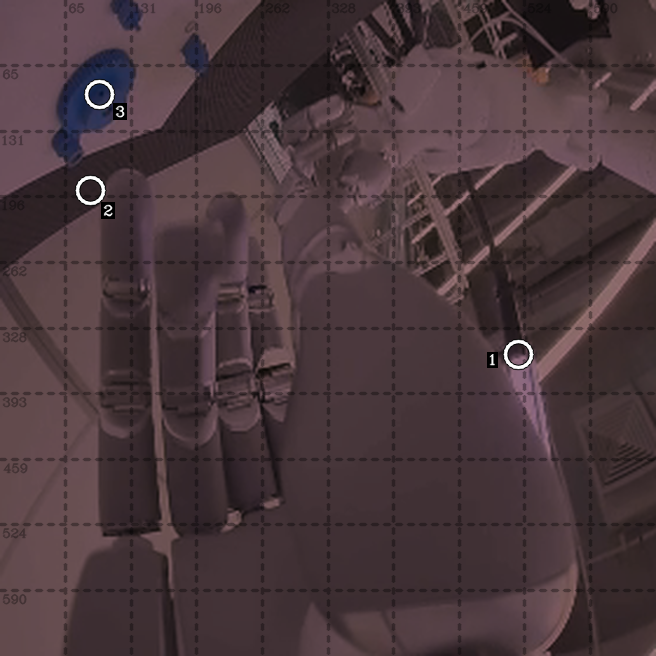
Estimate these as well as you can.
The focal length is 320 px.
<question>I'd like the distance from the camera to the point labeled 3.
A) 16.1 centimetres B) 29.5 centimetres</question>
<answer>A)</answer>
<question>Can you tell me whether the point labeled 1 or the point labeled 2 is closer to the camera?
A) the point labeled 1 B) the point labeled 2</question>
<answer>B)</answer>
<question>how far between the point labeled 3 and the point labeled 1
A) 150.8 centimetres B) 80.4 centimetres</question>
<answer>B)</answer>
